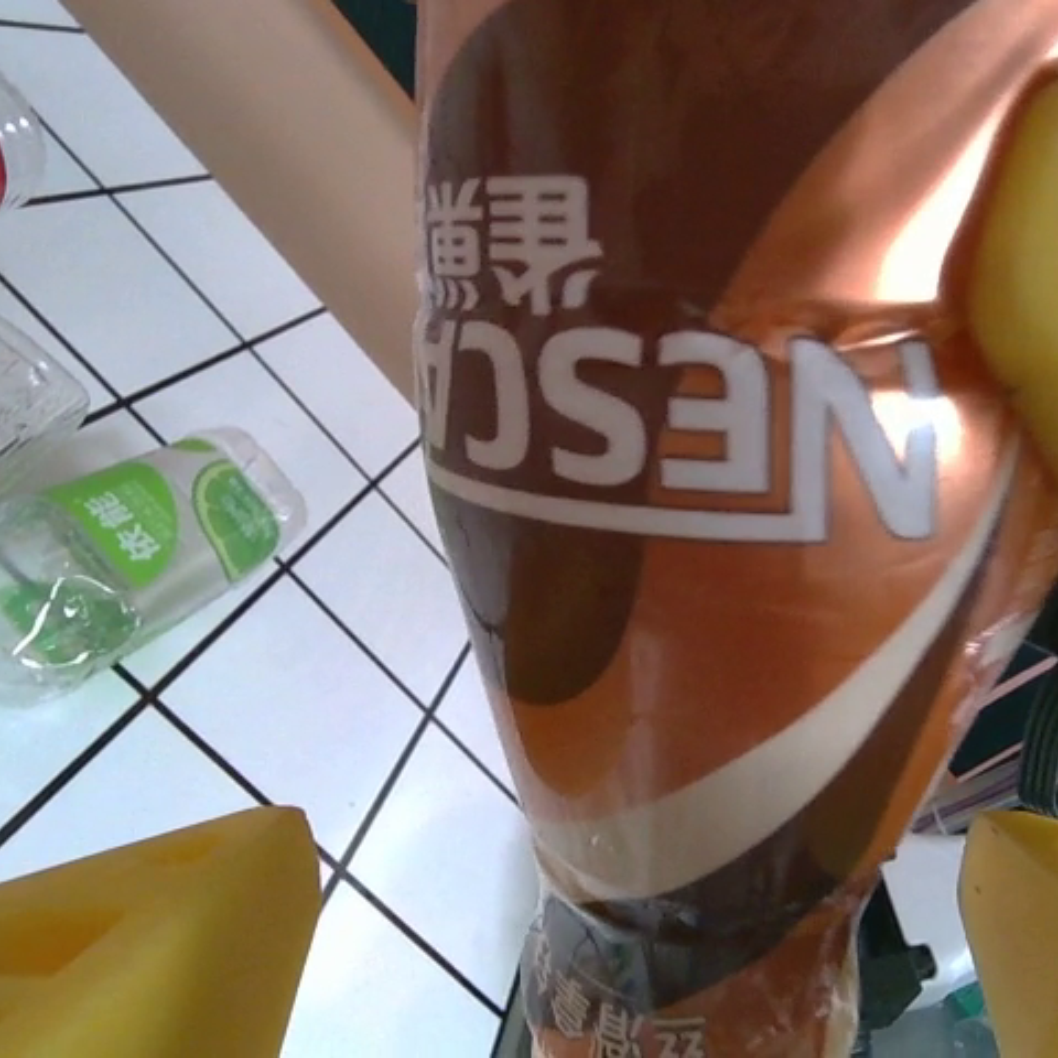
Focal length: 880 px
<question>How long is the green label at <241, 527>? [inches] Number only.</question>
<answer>1.6</answer>
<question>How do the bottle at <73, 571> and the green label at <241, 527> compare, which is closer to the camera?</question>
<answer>bottle</answer>
